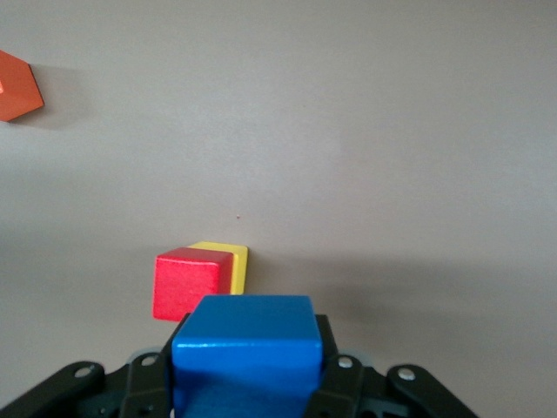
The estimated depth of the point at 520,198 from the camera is 318 mm.
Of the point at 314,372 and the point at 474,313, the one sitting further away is the point at 474,313.
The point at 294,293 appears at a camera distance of 342 mm.
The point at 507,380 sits 326 mm from the camera.
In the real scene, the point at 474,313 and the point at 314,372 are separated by 276 mm, point to point.
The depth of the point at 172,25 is 342 mm.
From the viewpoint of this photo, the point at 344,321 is 338 mm away.
